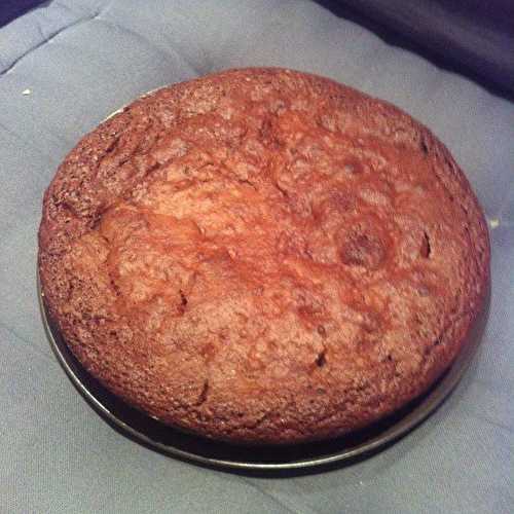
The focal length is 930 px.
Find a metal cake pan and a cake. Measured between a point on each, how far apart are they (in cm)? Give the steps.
Metal cake pan: at (256, 454), depth ~ 50.2 cm
Cake: at (263, 256), depth ~ 49.9 cm
Gap in the image plane ~ 10.7 cm
Depth gap = 50.2 - 49.9 = 0.3 cm
Straight-line distance = sqrt(gap in the image plane**2 + depth gap**2) = sqrt(10.7**2 + 0.3**2) = 10.7 cm
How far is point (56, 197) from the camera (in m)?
0.535
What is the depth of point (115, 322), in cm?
49.2
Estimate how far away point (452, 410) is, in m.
0.544
